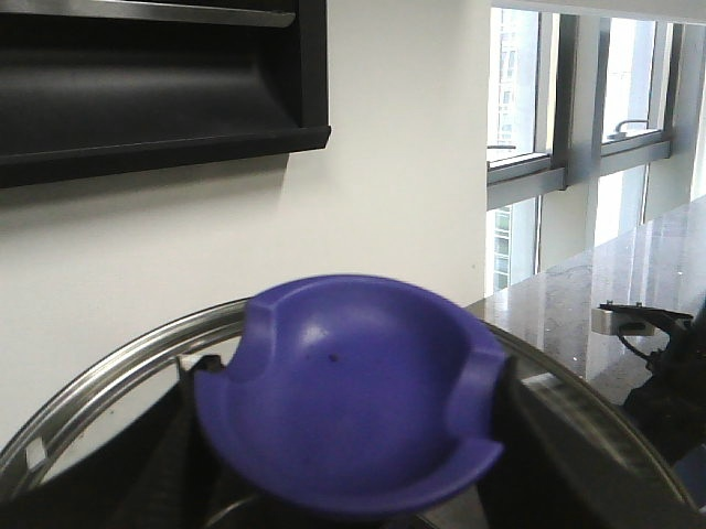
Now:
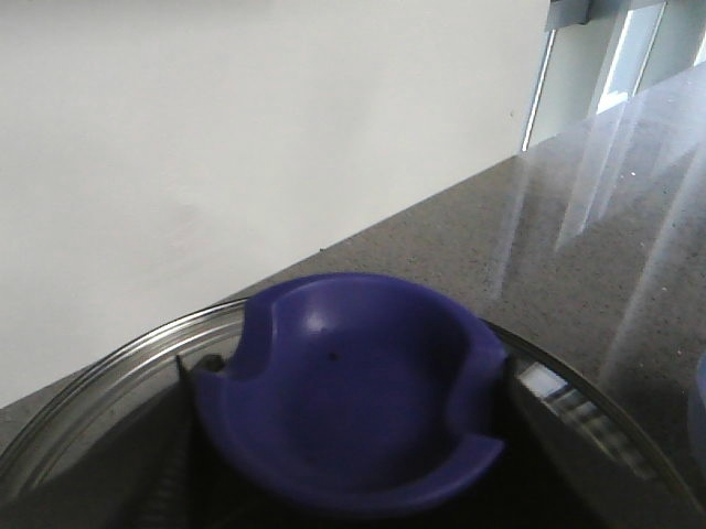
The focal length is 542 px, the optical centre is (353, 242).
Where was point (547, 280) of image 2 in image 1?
hidden
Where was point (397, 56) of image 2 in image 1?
[368, 234]
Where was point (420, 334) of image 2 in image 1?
moved
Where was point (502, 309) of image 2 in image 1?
hidden
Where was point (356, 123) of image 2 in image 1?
hidden
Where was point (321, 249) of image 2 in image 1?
hidden
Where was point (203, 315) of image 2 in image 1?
moved
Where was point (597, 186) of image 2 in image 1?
[548, 317]
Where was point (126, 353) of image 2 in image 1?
moved
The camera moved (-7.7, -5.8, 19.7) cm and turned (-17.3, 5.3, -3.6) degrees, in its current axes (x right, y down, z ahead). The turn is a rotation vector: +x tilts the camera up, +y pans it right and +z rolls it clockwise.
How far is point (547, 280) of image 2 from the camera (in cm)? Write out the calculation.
In image 1: hidden, so can't triangulate
Estimated depth ≈ 50.6 cm
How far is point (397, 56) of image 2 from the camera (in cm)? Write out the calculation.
In image 1: (368, 234)
Lens distortion: small
Corrected for the turn = (368, 234) rotated by (17.3, -5.3, 3.6) degrees = (323, 64)
Parallax in x = 323 - 397 = -74 px
Pixels from centre = 323 - 353 = -30 px
Depth = (focal length · move right - pixels from centre · move ahead) / parallax = (542 · (-7.7) - (-30) · 19.7) / (-74) = (-4173.4 - (-591)) / (-74) = -3582.4 / (-74) = 48.4 cm
